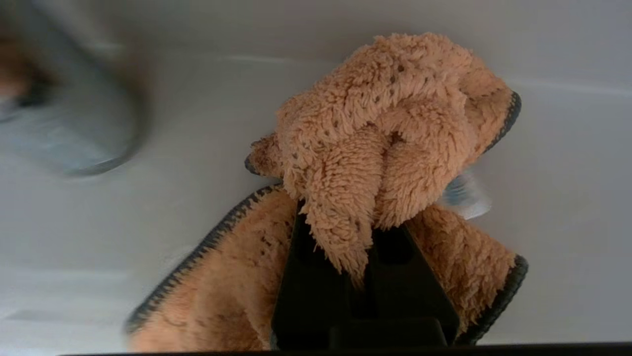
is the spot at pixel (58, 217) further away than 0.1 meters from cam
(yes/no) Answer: Yes
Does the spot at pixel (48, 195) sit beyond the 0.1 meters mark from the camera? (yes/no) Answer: Yes
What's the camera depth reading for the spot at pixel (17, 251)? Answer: Around 0.14 meters
